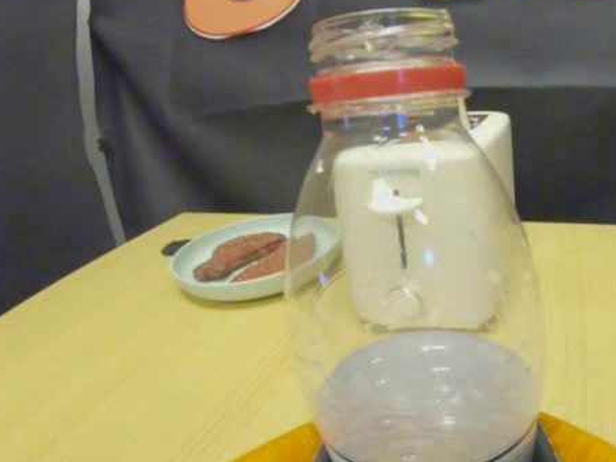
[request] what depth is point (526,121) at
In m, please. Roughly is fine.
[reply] I'd estimate 0.55 meters.
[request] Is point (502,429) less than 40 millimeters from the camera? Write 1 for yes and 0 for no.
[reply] 0
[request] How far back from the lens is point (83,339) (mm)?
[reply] Looks like 484 millimeters.
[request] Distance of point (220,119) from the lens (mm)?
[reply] Around 839 millimeters.
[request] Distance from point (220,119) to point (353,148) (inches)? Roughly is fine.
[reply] Looks like 32 inches.
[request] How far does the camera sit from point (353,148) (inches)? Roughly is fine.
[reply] Estimated at 4 inches.
